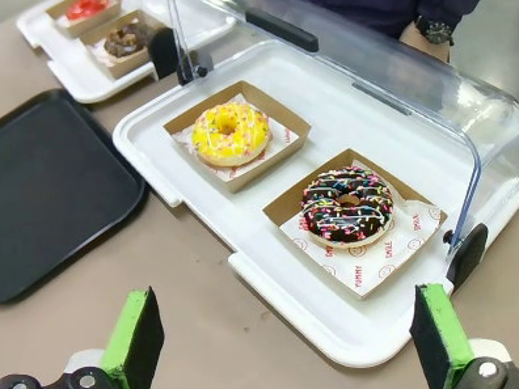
What distance separates the yellow donut near <232, 135> from the camera in inches? Answer in a sentence. Answer: The distance between the camera and the yellow donut near <232, 135> comes out to 21.8 in.
i wonder if the yellow donut near <232, 135> is wider than 3 in Answer: Yes
Not the length, the width: how wide is the sprinkled chocolate donut near <346, 204> in inches? Answer in a sentence. Answer: The true width of the sprinkled chocolate donut near <346, 204> is 3.6 in.
Is it the sprinkled chocolate donut near <346, 204> or the black tray near <41, 185> that's closer to the camera? Answer in a sentence. Answer: Of the sprinkled chocolate donut near <346, 204> and the black tray near <41, 185>, the lower depth value goes to the sprinkled chocolate donut.
